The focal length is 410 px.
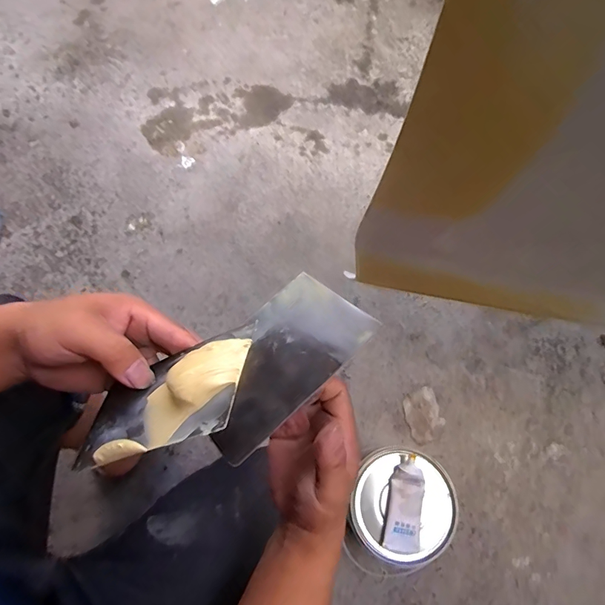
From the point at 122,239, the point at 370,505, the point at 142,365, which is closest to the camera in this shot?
the point at 142,365

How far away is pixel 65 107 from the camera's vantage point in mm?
1095

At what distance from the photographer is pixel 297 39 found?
3.911 feet

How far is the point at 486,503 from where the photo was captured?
30.23 inches

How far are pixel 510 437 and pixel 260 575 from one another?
2.106ft

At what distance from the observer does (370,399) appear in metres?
0.834

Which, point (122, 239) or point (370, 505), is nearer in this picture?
point (370, 505)

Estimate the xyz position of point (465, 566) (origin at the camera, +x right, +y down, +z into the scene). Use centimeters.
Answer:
(29.4, 47.6, 74.4)

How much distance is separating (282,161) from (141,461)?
73.5 cm

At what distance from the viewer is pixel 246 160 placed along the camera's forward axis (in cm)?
100.8

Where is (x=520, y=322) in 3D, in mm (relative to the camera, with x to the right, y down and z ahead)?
(462, 42, 877)

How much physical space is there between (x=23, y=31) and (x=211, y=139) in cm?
68.1

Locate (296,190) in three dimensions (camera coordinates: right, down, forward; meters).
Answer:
(-0.015, -0.267, 0.987)

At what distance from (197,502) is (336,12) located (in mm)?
1272

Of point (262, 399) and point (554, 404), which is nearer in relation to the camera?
point (262, 399)

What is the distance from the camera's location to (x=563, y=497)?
0.771 m

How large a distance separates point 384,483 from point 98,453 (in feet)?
1.551

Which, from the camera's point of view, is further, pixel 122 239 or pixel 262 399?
pixel 122 239

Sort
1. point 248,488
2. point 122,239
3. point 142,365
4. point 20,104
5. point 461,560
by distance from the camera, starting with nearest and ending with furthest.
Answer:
point 142,365 → point 248,488 → point 461,560 → point 122,239 → point 20,104

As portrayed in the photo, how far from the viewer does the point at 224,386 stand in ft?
0.782

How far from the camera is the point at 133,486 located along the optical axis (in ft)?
2.570

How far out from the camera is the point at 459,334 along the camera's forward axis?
885 millimetres

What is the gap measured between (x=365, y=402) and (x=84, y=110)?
3.378ft
